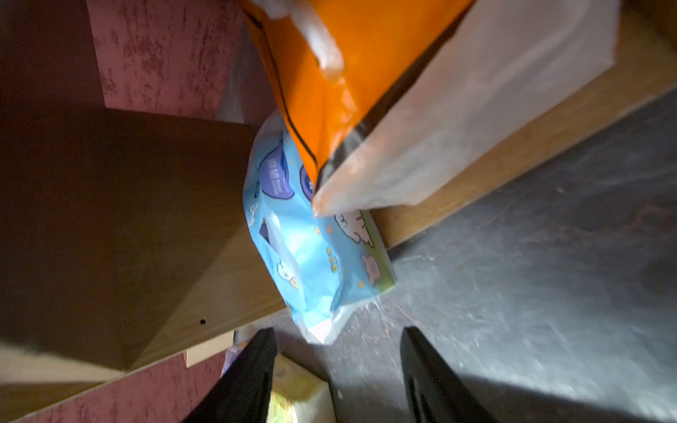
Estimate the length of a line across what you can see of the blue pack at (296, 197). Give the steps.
True size ~ 14.6 cm
Endpoints: (261, 129), (353, 309)
Size in the image = sqrt((353 - 261)**2 + (309 - 129)**2) = 202 px
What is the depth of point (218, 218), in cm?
28.1
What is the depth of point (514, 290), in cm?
12.1
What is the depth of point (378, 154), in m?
0.067
